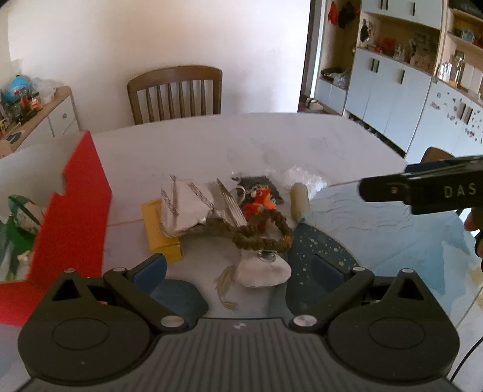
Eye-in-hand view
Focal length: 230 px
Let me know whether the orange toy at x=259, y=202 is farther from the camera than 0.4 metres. no
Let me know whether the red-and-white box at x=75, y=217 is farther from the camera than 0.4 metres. no
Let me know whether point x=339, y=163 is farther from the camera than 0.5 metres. no
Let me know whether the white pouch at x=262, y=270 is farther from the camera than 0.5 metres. no
